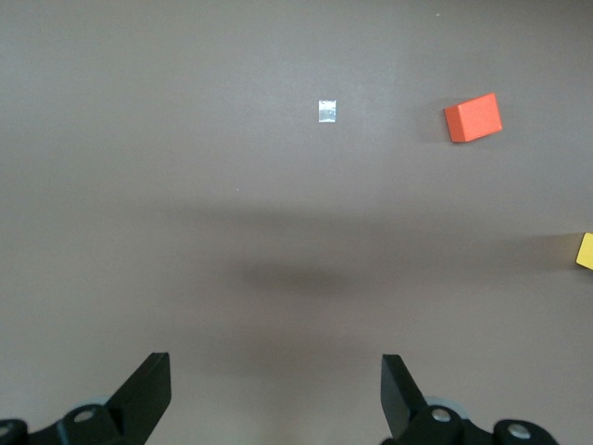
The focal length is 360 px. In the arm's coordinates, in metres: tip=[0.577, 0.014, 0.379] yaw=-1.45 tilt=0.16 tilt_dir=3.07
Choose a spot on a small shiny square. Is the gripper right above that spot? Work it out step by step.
Small shiny square: pixel (328, 107)
Going straight down, the gripper lands at: (299, 206)
Offset right in the image ≈ 0.042 m
Offset up in the image ≈ 0.142 m
Image right, in the arm's axes = (cos(yaw), sin(yaw)) = (cos(-1.45), sin(-1.45)) = (0.121, -0.993)
Image up, in the arm's axes = (-sin(yaw), cos(yaw)) = (0.993, 0.121)
Move = offset right · image right + offset up · image up = 0.042 · (0.121, -0.993) + 0.142 · (0.993, 0.121) = (0.146, -0.025) m
Target = tip + move = (0.577, 0.014) + (0.146, -0.025) = (0.723, -0.011) m
Length of the move = √(0.146² + (-0.025)²) = 0.148 m
Lined up (within 0.02 m)? 0.148 ≥ 0.02, so no
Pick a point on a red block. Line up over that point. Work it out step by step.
Red block: pixel (473, 120)
Going straight down, the gripper lands at: (299, 206)
Offset right in the image ≈ 0.226 m
Offset up in the image ≈ 0.120 m
Image right, in the arm's axes = (cos(yaw), sin(yaw)) = (cos(-1.45), sin(-1.45)) = (0.121, -0.993)
Image up, in the arm's axes = (-sin(yaw), cos(yaw)) = (0.993, 0.121)
Move = offset right · image right + offset up · image up = 0.226 · (0.121, -0.993) + 0.120 · (0.993, 0.121) = (0.147, -0.210) m
Target = tip + move = (0.577, 0.014) + (0.147, -0.210) = (0.724, -0.196) m
Length of the move = √(0.147² + (-0.210)²) = 0.256 m
Lined up to begin with (within 0.02 m)? 0.256 ≥ 0.02, so no
